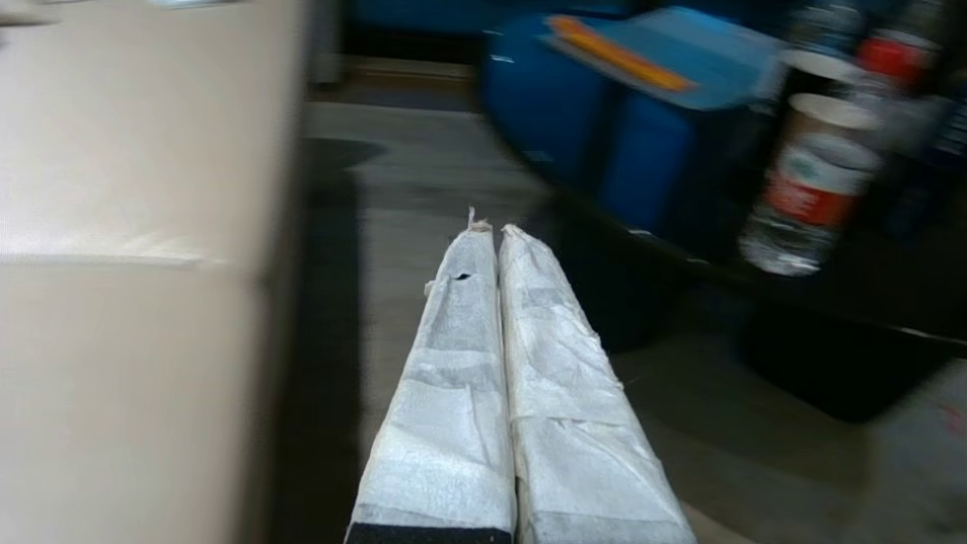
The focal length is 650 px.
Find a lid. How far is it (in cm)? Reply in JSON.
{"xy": [889, 58], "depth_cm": 88.4}
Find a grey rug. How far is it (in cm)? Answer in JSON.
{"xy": [893, 524], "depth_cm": 92.6}
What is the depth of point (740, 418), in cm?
105.2
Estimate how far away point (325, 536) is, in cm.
83.3
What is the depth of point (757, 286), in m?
0.608
